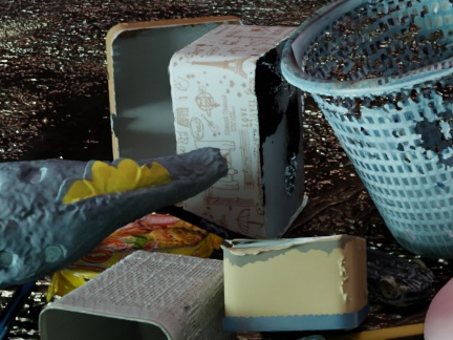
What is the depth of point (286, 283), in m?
0.617
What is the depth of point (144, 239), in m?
0.760
